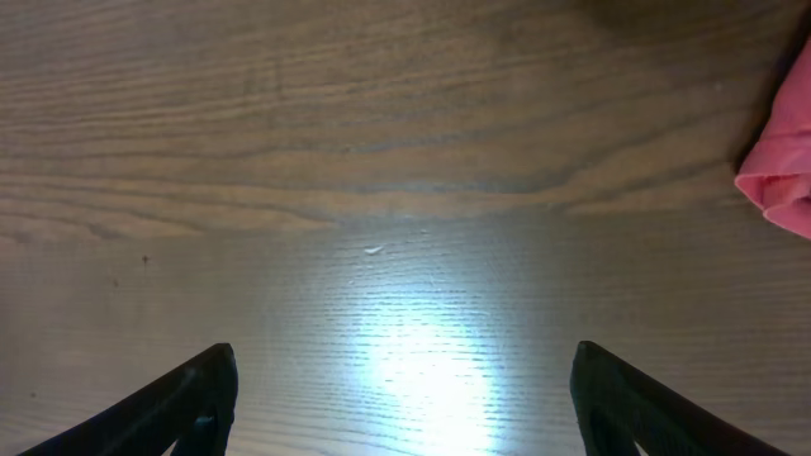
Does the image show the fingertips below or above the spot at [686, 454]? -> The fingertips appear above the spot at [686, 454] in the image.
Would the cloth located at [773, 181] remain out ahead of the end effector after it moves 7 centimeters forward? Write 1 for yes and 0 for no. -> 1
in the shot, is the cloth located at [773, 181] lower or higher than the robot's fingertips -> The cloth located at [773, 181] is higher in the shot.
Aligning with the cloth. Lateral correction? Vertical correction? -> To point right at the cloth, I need to shift 17.6 centimeters to the right and 1.0 centimeters up.
